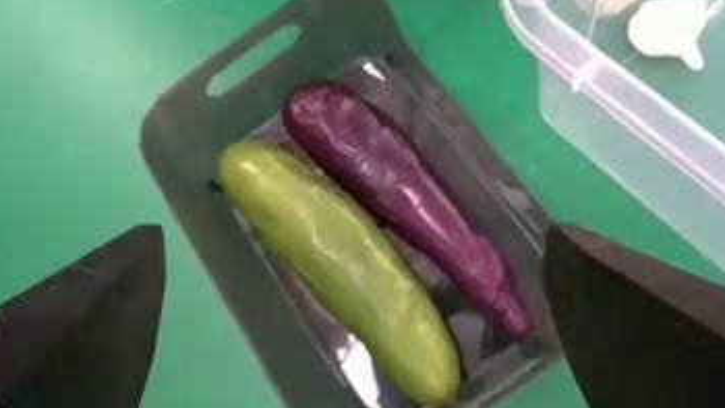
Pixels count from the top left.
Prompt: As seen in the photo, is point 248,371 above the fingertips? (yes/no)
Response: no

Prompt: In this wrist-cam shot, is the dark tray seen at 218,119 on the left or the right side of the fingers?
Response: left

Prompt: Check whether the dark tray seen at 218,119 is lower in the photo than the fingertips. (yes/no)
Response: no

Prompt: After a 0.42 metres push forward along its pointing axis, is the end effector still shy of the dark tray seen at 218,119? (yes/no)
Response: no

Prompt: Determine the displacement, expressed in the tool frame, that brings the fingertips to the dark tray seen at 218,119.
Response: 0.059 metres left; 0.056 metres down; 0.248 metres forward

